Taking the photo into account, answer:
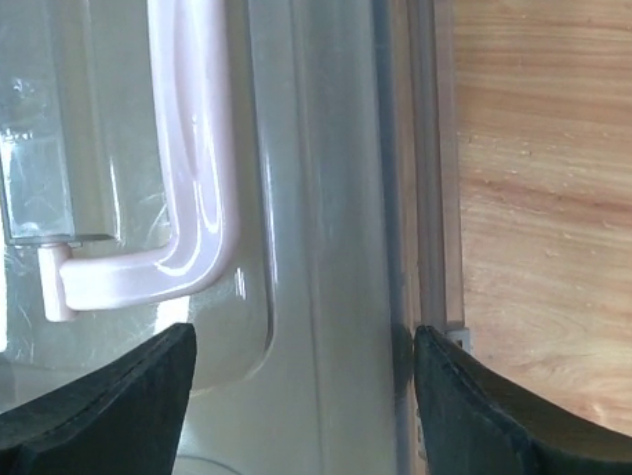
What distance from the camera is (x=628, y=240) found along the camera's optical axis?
315mm

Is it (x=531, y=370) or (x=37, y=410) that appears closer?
(x=37, y=410)

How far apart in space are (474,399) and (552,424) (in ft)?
0.048

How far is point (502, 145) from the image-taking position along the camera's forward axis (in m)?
0.325

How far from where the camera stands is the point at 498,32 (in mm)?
320

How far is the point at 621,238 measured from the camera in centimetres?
31.5

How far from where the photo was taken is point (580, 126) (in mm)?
315

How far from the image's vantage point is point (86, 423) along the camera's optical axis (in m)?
0.081

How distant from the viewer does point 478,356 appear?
1.111ft

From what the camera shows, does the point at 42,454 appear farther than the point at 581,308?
No

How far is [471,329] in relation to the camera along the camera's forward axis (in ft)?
1.109

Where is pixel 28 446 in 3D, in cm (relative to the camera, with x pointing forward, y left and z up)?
(6.7, 3.7, -2.7)

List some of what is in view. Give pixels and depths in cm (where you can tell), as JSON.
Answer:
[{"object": "wooden worktop", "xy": [578, 148], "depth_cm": 31.6}, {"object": "pinkish handle", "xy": [185, 148]}]

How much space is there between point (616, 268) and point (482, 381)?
26.5 centimetres

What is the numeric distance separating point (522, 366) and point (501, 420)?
10.97 inches

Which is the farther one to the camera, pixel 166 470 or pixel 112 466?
pixel 166 470

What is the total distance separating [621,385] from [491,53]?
0.715 ft

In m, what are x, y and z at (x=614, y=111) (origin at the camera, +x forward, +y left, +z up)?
(0.311, -0.173, 0.073)
